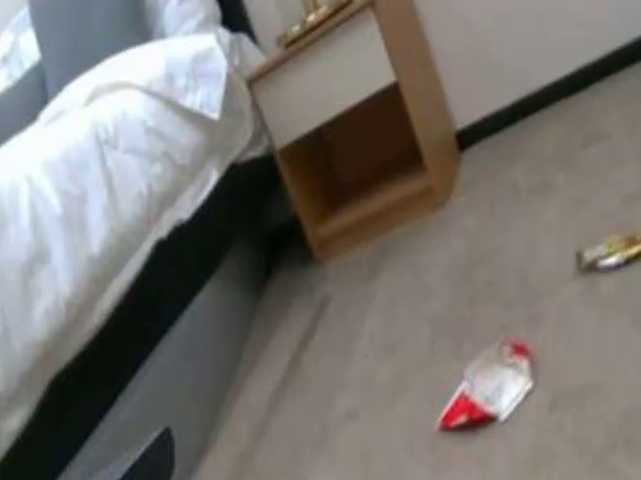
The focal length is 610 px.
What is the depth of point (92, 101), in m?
1.339
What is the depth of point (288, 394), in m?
1.244
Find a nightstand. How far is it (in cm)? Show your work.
Location: (350, 101)
Endpoints: (274, 147), (442, 88)
Size in pixels = sqrt((442 - 274)^2 + (147 - 88)^2) = 178 px
Physical size ≈ 48.0 cm
Distance from the camera = focal length * physical size / size in pixels = 610 * 48.0 / 178 = 164.5 cm
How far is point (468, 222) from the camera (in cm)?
140.8
